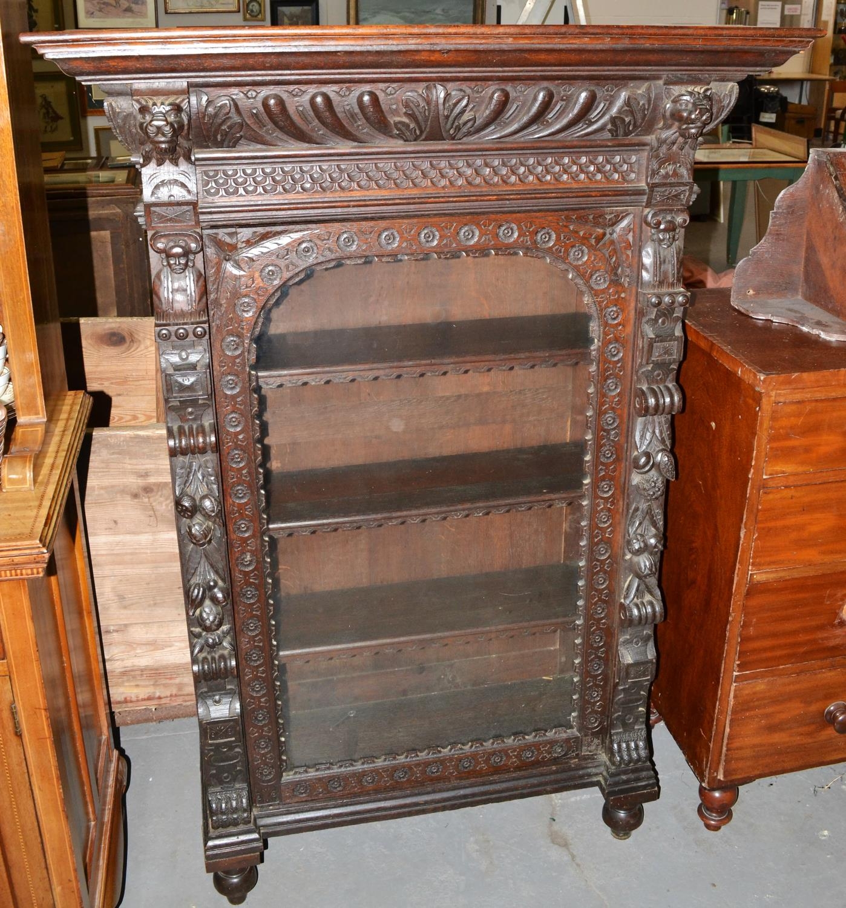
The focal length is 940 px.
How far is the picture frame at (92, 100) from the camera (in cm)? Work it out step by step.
Opposite edges: (93, 84), (93, 115)
Physical span ≈ 18.9 cm
Span in pixels = 115 - 84 = 31 px
Depth = focal length × physical span / span in pixels = 940 × 18.9 / 31 = 573.1 cm
